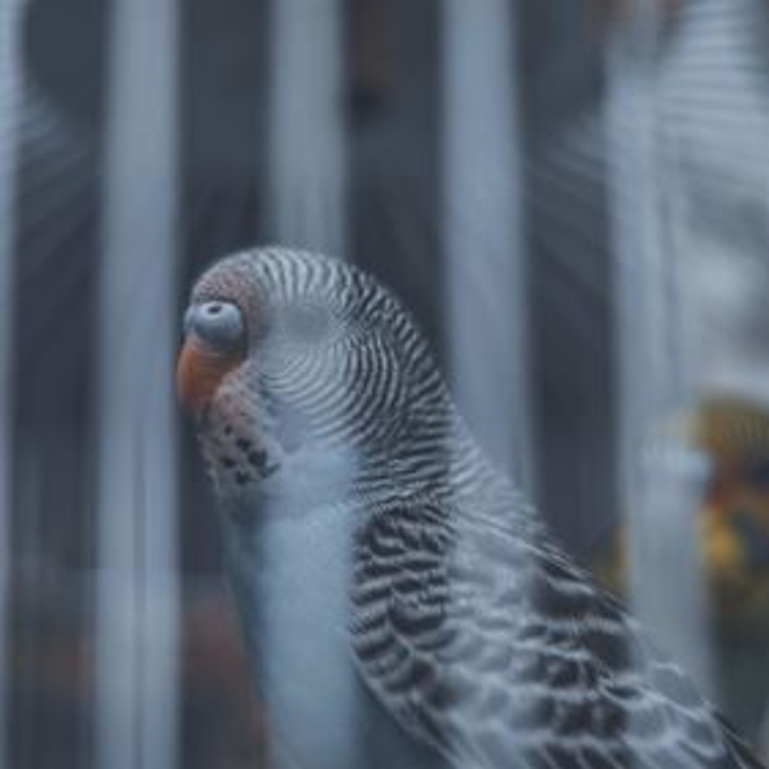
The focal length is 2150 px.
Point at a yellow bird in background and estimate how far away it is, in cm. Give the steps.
Pixel: (737, 548)
Edge pixels: (732, 395), (753, 740)
Size in pixels = √((753 − 732)² + (740 − 395)²) = 346 px
Physical size ≈ 7.0 cm
Distance from the camera = focal length × physical size / size in pixels = 2150 × 7.0 / 346 = 43.5 cm
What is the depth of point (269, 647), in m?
0.339
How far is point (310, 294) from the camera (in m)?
0.319
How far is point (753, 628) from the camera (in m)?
0.441
